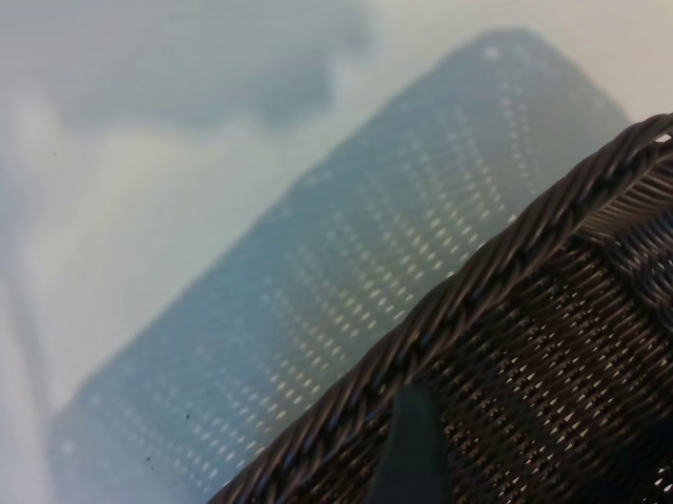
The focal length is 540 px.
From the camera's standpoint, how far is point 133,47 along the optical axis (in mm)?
234

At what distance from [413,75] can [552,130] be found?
0.234 feet

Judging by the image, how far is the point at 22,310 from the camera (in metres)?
0.23

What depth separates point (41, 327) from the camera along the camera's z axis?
0.769 ft

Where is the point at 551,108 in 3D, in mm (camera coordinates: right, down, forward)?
(97, -61, 256)

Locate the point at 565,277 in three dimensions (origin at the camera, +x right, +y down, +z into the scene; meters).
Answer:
(0.101, 0.018, 0.250)

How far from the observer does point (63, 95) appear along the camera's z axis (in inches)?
9.11

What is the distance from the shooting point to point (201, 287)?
241mm

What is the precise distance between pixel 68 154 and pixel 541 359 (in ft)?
0.74

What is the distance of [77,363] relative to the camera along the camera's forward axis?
23.6 centimetres

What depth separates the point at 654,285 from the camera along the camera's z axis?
249 millimetres

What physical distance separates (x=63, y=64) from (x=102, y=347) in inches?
4.78

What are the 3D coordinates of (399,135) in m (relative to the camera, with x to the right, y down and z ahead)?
(0.025, -0.046, 0.245)

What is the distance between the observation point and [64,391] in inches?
9.31

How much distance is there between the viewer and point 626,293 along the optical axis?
0.833 feet

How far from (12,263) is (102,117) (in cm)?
7.3

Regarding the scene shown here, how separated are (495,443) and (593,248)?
0.329 ft

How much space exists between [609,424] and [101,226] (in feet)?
0.81
